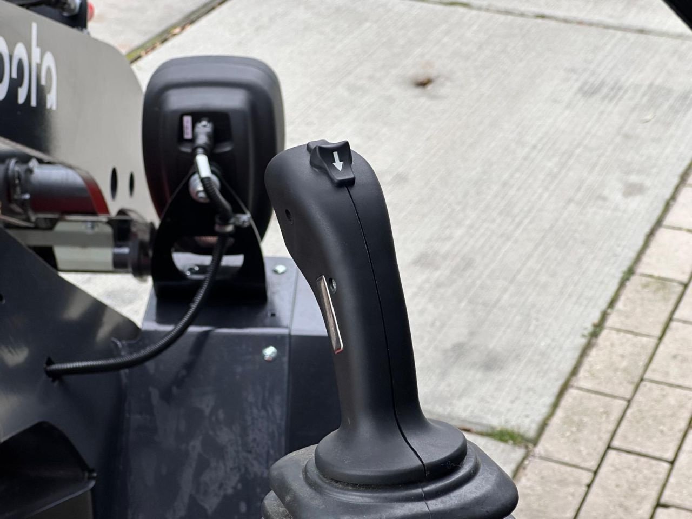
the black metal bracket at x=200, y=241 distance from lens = 1.11 m
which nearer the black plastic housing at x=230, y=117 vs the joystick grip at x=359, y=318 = the joystick grip
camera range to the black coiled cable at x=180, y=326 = 1.03 m
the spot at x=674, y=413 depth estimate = 1.52 m
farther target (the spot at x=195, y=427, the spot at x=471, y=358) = the spot at x=471, y=358
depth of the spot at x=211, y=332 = 1.07 m
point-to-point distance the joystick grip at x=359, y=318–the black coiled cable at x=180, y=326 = 0.30 m
